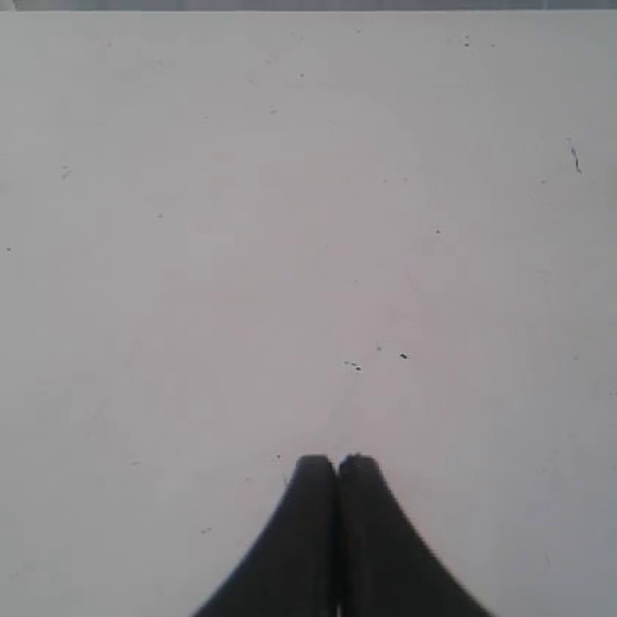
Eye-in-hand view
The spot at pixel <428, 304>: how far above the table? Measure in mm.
0
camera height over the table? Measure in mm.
241
